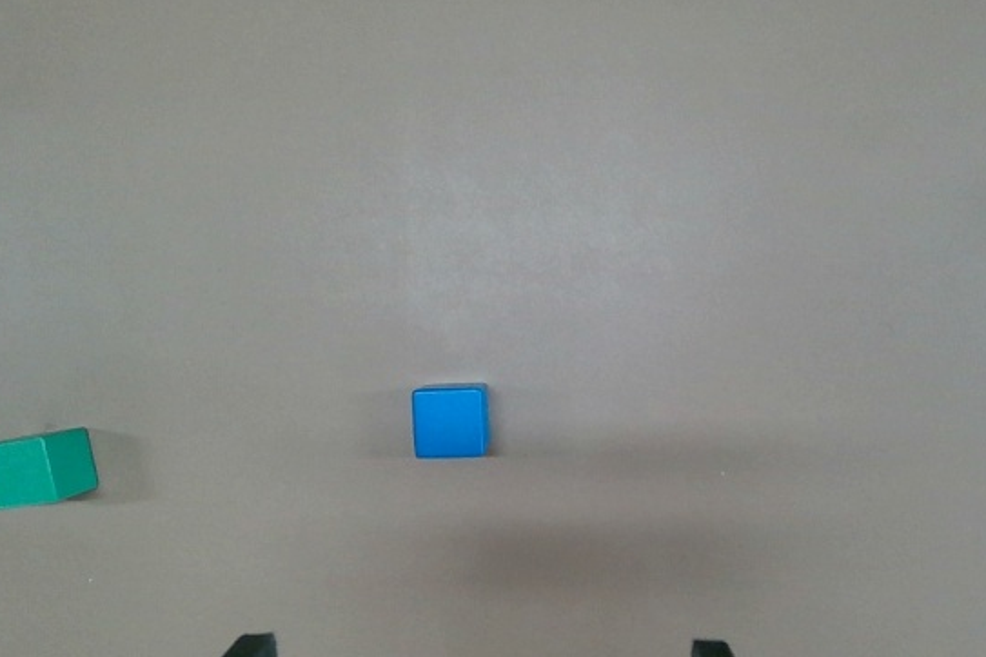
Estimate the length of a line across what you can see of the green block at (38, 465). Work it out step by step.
Real size ≈ 5.0 cm
Edges: (33, 436), (46, 502)
Size in pixels = √((46 − 33)² + (502 − 436)²) = 67 px
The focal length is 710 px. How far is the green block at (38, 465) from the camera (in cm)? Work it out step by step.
Depth = focal length × real size ÷ size in pixels = 710 × 5.0 ÷ 67 = 53.0 cm
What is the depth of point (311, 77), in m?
0.521
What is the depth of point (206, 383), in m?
0.548
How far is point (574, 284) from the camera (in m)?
0.533
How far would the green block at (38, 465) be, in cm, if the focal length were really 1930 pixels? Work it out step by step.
Depth = focal length × real size ÷ size in pixels = 1930 × 5.0 ÷ 67 = 144.0 cm
